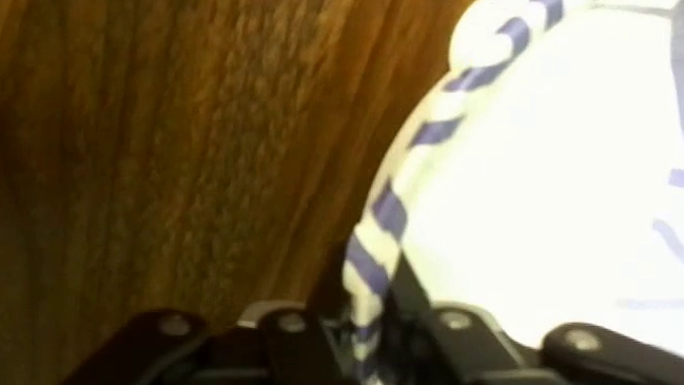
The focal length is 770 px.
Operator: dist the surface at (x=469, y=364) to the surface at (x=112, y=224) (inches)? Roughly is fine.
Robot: ~4in.
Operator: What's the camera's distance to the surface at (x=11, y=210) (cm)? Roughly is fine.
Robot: ~17cm.
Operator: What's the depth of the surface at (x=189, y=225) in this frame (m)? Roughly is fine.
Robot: ~0.20m.
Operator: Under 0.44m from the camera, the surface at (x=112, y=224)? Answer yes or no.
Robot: Yes.
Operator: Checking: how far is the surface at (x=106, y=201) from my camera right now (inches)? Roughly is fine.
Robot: ~7in.
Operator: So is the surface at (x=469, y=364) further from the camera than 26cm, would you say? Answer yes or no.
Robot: No.
